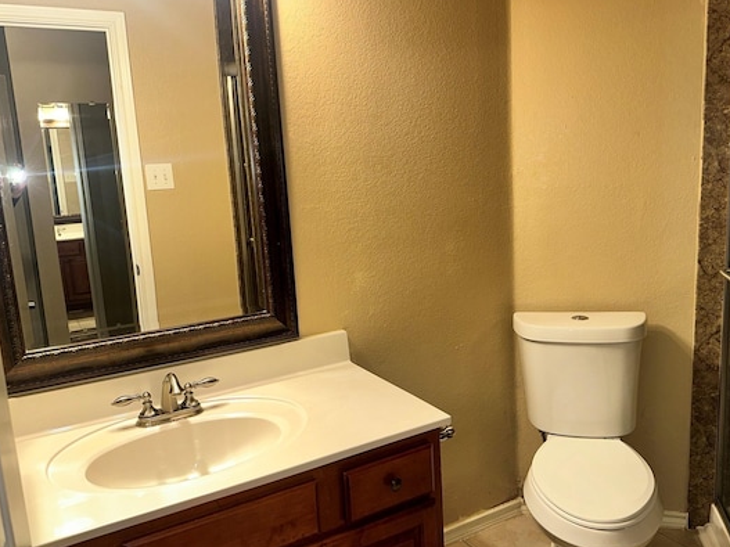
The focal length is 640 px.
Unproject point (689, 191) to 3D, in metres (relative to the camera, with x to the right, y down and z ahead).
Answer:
(1.07, -0.27, 2.06)

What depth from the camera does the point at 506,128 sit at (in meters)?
2.14

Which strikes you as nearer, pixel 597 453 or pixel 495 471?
pixel 597 453

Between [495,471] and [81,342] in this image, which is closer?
[81,342]

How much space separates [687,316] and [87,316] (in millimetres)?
1856

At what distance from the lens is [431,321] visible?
2082 mm

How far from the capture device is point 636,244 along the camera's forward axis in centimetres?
212

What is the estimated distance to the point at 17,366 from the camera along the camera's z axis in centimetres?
150

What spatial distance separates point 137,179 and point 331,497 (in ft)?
2.94

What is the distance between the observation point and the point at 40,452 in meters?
1.43

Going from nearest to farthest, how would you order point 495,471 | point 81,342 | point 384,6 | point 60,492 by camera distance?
point 60,492
point 81,342
point 384,6
point 495,471

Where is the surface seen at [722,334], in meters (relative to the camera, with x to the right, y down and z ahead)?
(1.20, 0.21, 2.10)

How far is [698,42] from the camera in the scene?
1.97m

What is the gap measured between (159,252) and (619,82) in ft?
4.94

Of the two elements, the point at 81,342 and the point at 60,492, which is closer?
the point at 60,492

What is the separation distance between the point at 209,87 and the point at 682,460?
6.51ft

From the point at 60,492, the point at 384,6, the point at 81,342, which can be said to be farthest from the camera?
the point at 384,6

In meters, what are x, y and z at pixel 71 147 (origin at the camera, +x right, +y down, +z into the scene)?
(-0.68, -0.29, 1.51)

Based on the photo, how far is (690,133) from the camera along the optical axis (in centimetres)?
202

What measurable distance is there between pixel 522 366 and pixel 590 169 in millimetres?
698

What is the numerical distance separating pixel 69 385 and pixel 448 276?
1.14 metres

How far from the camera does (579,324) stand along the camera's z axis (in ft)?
6.55

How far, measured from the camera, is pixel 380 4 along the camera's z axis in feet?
6.10
